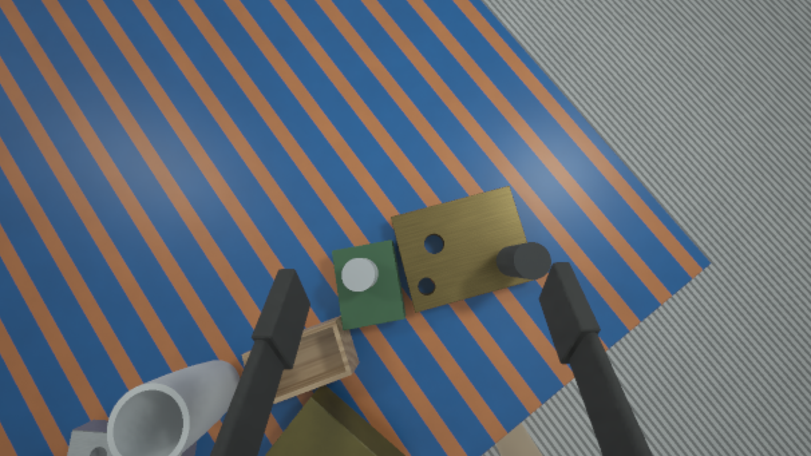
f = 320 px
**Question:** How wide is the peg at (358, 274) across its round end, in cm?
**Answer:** 2.7

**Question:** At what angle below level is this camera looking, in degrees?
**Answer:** 83

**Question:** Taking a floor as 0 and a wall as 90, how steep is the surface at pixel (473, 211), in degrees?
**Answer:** 0

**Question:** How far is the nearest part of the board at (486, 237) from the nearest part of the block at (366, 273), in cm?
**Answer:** 0.4

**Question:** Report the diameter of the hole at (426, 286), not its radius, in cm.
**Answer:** 1.6

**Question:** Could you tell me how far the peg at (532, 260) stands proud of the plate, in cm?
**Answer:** 5.5

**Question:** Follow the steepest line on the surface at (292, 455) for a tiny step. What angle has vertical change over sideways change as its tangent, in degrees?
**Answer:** 0

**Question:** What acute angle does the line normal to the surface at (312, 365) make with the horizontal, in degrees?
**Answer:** 90

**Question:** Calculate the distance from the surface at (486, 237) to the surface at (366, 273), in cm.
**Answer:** 11.4

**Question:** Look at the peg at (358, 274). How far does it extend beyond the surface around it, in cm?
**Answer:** 2.2

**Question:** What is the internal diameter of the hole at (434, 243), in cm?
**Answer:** 1.9

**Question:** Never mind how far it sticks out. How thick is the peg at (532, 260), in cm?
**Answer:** 2.8

